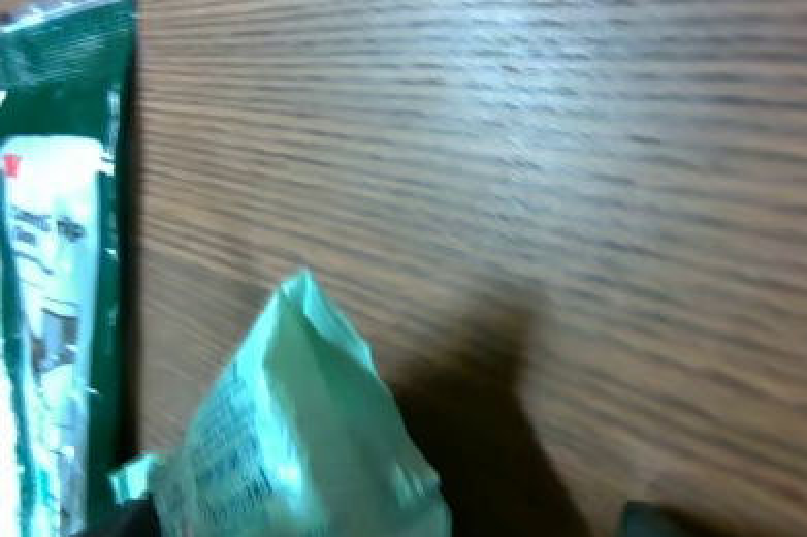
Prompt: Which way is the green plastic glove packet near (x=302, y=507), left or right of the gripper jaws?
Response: Left

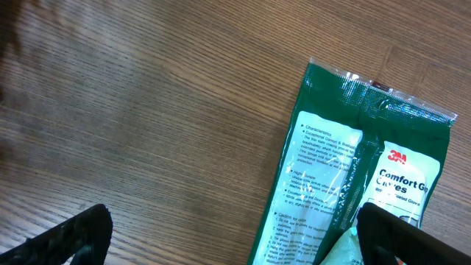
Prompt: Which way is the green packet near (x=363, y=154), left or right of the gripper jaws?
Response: Right

